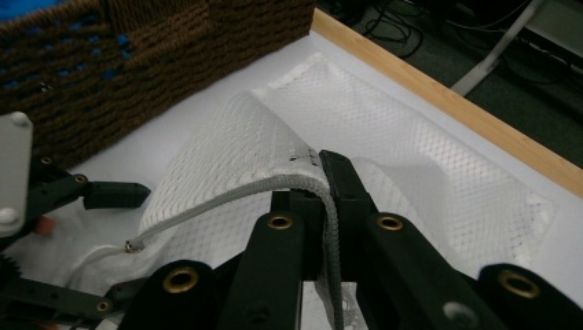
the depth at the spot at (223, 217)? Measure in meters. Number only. 0.234
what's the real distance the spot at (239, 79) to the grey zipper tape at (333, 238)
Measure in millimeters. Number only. 274
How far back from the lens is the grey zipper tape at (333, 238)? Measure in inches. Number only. 3.1
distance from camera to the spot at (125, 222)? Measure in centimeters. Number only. 23.0
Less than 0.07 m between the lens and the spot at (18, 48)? no
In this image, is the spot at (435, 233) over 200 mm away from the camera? yes
